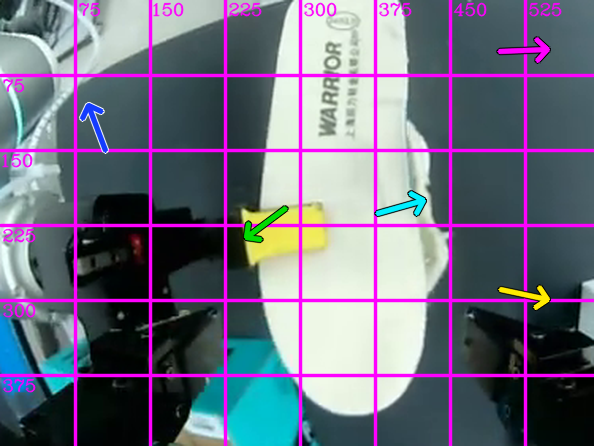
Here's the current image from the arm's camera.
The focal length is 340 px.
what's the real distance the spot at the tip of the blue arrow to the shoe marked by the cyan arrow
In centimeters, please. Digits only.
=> 52.8
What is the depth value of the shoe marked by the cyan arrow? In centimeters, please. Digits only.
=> 26.8
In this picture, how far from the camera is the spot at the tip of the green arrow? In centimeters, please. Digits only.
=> 14.8
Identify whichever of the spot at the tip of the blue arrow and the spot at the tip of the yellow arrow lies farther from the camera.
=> spot at the tip of the blue arrow
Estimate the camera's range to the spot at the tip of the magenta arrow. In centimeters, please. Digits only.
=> 25.1
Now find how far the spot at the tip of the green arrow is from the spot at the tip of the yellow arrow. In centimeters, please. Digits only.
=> 35.7
